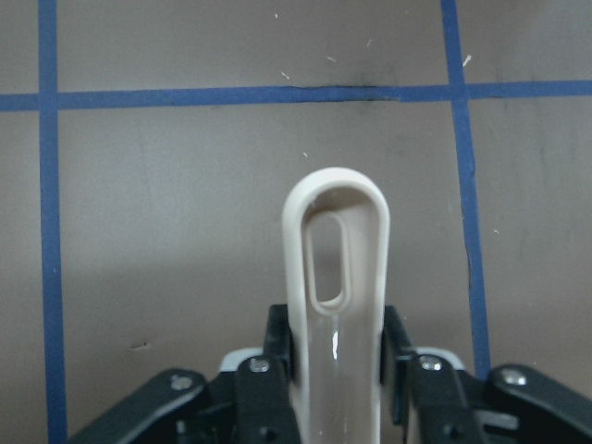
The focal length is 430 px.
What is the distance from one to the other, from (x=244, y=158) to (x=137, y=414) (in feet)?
0.573

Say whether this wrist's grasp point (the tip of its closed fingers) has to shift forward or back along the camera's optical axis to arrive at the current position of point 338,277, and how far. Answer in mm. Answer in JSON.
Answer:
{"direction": "forward", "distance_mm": 87}

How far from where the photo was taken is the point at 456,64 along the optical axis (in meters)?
0.262

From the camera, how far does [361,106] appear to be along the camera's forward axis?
25.5 cm

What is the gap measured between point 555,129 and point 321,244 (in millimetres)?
162

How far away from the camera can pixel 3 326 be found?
0.756ft

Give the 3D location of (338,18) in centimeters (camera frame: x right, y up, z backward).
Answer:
(2.1, 12.1, -25.8)

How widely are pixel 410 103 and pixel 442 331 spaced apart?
13.6cm

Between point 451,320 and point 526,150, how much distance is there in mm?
113

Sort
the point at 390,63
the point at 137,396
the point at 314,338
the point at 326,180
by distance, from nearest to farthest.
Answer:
the point at 137,396
the point at 326,180
the point at 314,338
the point at 390,63

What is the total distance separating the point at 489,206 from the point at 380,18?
13.1 cm

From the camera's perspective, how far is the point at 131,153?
0.242 metres

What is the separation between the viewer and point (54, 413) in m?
0.230

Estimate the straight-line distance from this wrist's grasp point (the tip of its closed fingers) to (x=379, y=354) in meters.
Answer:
0.020

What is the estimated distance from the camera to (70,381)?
0.232m

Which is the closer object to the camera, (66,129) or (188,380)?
(188,380)

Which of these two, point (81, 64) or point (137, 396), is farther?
point (81, 64)

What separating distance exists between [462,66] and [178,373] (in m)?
0.241

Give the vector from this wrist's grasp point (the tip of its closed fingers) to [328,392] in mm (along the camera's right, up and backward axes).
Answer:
(-2, -26, -3)

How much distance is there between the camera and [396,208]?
0.253 m

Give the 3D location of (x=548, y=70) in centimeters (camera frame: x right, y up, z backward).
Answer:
(15.2, 9.3, -26.7)

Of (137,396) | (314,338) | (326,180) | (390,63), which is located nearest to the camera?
(137,396)

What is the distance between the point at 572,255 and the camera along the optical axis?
0.855 feet

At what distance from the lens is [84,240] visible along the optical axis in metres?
0.237

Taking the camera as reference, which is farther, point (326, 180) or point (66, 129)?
point (66, 129)

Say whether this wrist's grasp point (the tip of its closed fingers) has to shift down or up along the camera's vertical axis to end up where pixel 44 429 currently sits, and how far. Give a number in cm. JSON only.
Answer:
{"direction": "down", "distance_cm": 7.3}

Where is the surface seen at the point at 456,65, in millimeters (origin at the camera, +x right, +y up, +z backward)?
(93, 95, -262)
